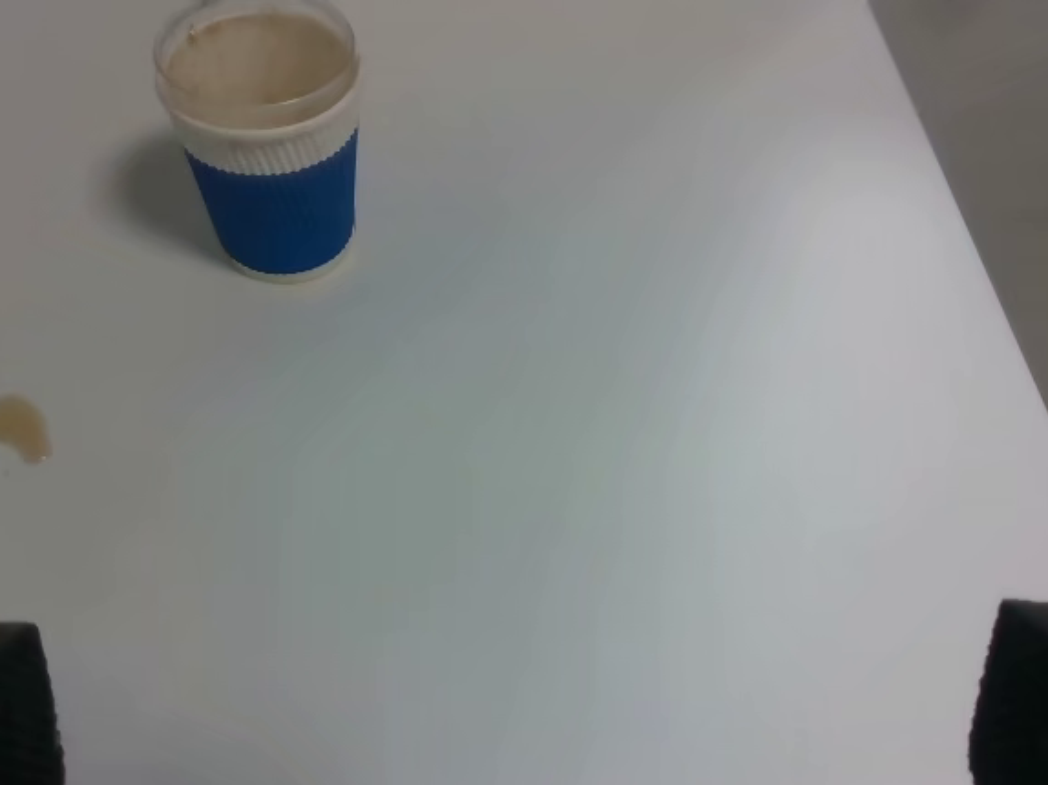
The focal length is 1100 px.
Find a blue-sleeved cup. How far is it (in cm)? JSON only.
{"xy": [258, 73], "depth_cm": 43.7}
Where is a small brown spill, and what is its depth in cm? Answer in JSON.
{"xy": [10, 420], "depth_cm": 41.2}
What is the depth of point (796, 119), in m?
0.54
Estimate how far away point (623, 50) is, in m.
0.57
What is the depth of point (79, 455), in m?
0.40
